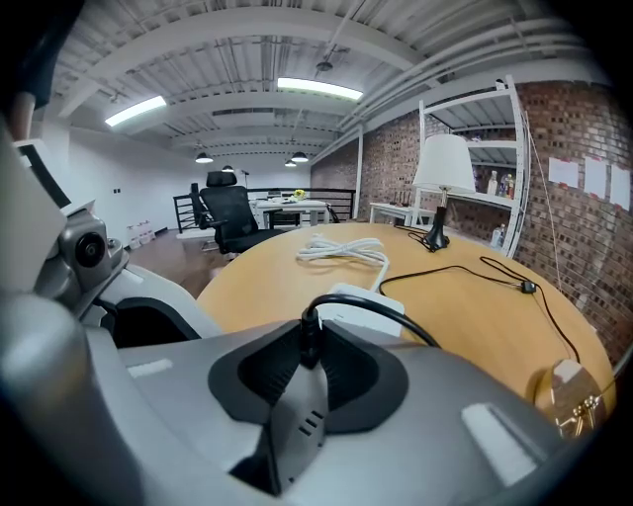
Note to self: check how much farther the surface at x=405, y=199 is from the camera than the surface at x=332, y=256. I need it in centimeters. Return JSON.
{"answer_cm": 168}
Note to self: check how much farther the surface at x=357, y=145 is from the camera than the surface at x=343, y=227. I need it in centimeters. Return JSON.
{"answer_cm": 228}
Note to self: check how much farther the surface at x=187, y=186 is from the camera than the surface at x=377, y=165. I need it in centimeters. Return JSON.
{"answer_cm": 111}
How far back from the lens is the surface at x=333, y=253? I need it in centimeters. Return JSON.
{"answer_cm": 31}
